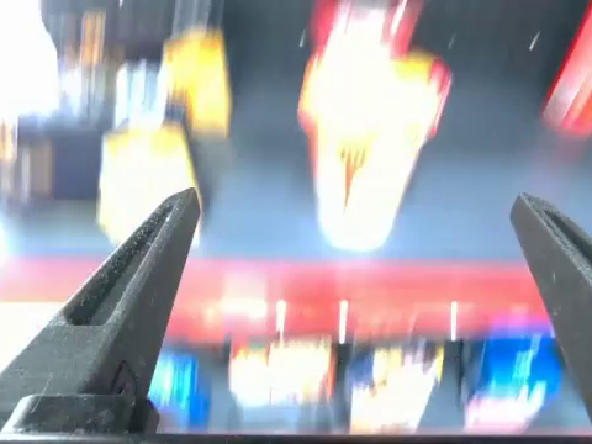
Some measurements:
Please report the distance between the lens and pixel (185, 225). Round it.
About 4in
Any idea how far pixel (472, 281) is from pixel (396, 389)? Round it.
About 10in
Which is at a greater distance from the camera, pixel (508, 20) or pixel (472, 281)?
Pixel (508, 20)
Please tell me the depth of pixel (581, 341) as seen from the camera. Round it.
About 3in
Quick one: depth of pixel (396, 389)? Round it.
About 18in
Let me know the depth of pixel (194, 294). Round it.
About 10in
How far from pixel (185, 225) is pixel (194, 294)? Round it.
About 6in
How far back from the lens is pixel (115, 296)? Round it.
About 3in
